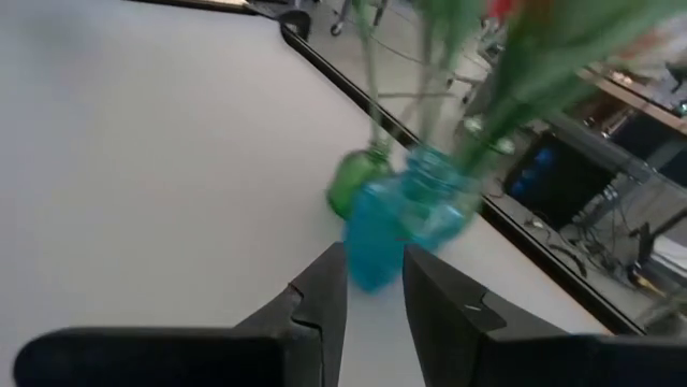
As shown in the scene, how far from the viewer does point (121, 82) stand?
401 millimetres

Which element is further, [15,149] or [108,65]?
[108,65]

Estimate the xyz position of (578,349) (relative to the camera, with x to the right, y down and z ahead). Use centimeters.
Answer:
(2.6, 1.7, 3.9)

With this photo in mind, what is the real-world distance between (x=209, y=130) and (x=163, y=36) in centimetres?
23.9

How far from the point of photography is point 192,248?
27.7 cm

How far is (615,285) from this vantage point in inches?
86.78

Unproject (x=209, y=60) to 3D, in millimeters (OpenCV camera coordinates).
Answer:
(-201, -200, 512)

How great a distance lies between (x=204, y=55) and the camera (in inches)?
20.37

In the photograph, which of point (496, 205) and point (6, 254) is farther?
point (496, 205)

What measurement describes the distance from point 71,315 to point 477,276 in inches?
13.93

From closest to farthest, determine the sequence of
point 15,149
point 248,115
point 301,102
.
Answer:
point 15,149 < point 248,115 < point 301,102

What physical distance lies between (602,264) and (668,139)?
91.8cm

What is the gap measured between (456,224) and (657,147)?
2.854 metres

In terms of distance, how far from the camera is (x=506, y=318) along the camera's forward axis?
62 mm

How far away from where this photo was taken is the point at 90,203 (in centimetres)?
27.3

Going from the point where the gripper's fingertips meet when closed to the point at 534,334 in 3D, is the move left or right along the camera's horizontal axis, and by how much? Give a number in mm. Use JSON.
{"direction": "right", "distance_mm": 20}

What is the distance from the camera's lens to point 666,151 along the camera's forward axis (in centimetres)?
224.2

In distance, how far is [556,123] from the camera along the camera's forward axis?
246.8cm

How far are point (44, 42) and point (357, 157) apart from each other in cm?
39.5

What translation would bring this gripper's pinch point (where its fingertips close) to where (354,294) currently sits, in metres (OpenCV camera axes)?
(-0.002, 0.068, 0.192)

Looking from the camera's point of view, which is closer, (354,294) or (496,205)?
(354,294)

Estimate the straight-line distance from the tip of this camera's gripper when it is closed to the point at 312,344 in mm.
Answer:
64

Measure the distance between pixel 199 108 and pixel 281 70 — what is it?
202 millimetres

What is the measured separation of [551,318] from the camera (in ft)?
1.209

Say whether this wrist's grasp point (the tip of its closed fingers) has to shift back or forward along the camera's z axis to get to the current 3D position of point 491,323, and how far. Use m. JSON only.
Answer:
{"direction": "back", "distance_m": 0.049}

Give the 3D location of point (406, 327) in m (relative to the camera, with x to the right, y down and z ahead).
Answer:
(0.052, 0.113, 0.294)

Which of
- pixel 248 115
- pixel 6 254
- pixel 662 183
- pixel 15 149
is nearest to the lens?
pixel 6 254
